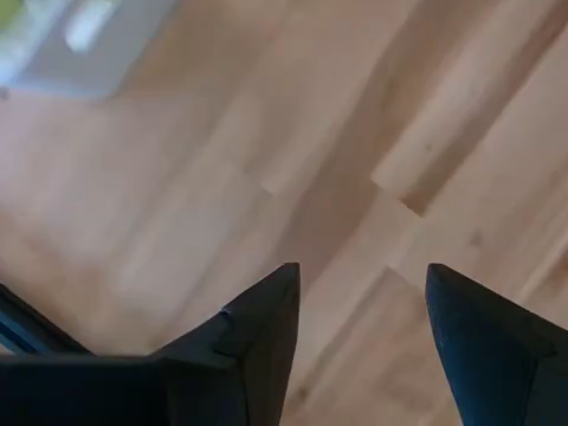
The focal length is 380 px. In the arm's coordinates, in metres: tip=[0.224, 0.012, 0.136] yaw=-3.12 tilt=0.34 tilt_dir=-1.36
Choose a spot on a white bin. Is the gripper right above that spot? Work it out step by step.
White bin: pixel (25, 58)
Where the gripper would land: (365, 240)
Error right in the picture ~ -0.166 m
Error up in the picture ~ 0.096 m
Picture right, in the arm's axes = (cos(yaw), sin(yaw)) = (cos(-3.12), sin(-3.12)) = (-1.000, -0.022)
Picture up, in the arm's axes = (-sin(yaw), cos(yaw)) = (0.022, -1.000)
Move = error right * picture right + error up * picture up = -0.166 * (-1.000, -0.022) + 0.096 * (0.022, -1.000) = (0.168, -0.092) m
New position = tip + move = (0.224, 0.012) + (0.168, -0.092) = (0.392, -0.080) m
Distance to move = sqrt(0.168**2 + (-0.092)**2) = 0.192 m
Lined up (within 0.02 m)? 0.192 >= 0.02, so no
